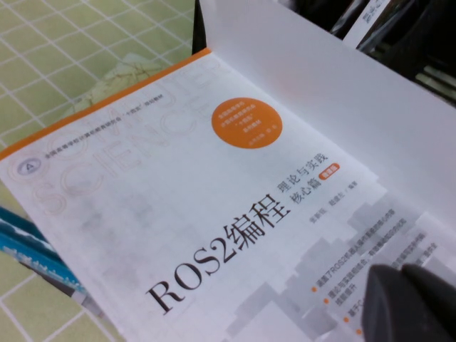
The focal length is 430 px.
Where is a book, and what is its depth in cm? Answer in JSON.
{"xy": [222, 202], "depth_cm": 26.0}
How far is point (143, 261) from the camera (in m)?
0.234
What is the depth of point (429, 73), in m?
0.506
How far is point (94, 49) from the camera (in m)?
0.493
